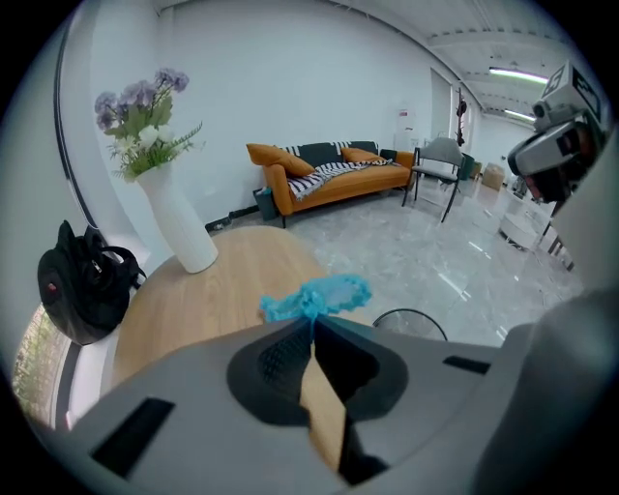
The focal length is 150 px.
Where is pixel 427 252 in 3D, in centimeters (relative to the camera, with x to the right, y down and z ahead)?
(82.4, 3.6, 85.0)

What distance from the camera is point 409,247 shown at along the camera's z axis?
3.000 feet

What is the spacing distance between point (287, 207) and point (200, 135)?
1.141 metres

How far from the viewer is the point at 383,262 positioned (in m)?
0.847

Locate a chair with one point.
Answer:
[440,164]

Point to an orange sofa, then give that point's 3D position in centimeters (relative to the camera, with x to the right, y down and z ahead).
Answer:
(353, 182), at (40.0, -59.0, 122.1)

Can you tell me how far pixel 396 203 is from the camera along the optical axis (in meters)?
1.483

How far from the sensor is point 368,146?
5.510 ft

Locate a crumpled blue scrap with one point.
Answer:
[320, 298]

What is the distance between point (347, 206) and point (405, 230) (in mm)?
650

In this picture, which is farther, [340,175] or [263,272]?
[340,175]

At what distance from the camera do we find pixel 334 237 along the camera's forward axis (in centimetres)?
110.4

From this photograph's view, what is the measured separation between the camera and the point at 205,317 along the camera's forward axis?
0.203 metres

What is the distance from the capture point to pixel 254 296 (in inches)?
9.16

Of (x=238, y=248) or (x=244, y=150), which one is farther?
(x=244, y=150)

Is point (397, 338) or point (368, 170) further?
point (368, 170)

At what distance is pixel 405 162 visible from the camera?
4.662 feet

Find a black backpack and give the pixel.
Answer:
(82, 284)

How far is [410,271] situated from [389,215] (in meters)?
0.721

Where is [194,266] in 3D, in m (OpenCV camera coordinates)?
(-0.262, 0.043, 0.285)

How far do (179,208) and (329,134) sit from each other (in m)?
1.864
